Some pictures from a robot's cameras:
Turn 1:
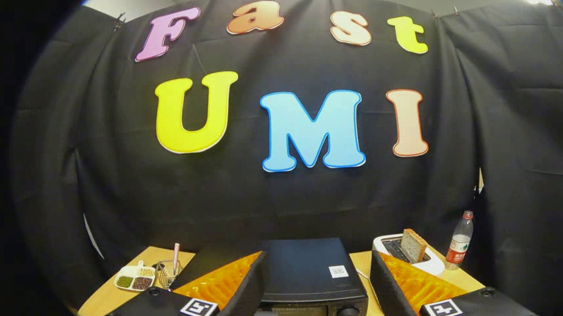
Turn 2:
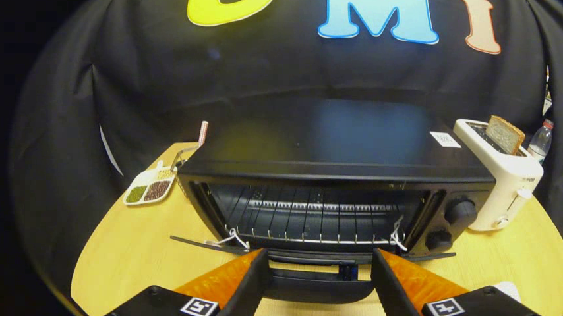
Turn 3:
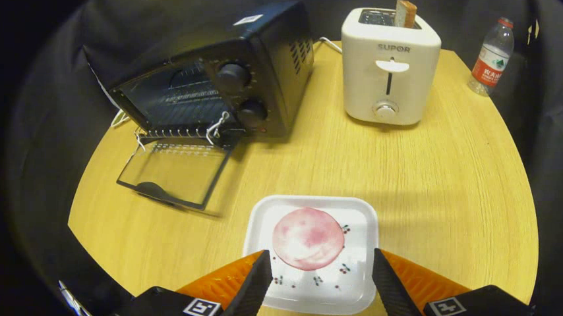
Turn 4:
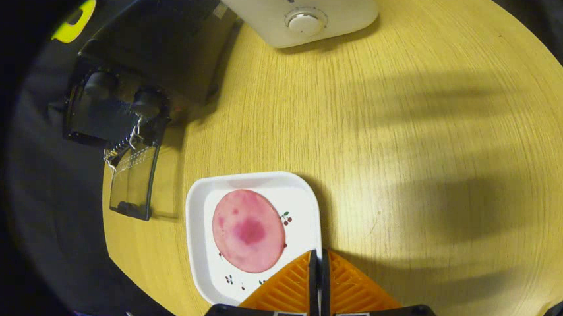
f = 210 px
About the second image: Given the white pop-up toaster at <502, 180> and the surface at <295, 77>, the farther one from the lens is the surface at <295, 77>.
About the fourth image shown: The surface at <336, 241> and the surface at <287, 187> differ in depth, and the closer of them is the surface at <336, 241>.
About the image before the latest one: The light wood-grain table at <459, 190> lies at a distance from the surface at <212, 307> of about 30.6 cm.
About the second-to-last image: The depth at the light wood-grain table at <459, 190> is 20.7 cm.
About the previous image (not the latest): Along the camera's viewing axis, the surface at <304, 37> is 32.2 cm out.
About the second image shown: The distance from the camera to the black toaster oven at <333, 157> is 18.5 cm.
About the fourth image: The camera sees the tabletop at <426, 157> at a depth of 12.3 cm.
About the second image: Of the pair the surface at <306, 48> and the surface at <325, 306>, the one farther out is the surface at <306, 48>.
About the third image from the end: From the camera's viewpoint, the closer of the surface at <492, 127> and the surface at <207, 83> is the surface at <492, 127>.
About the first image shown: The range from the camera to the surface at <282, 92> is 67.7 cm.
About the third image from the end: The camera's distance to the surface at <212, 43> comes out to 50.5 cm.
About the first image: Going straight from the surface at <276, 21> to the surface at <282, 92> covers 38.2 cm.
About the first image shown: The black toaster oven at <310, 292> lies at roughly 25.3 cm from the camera.
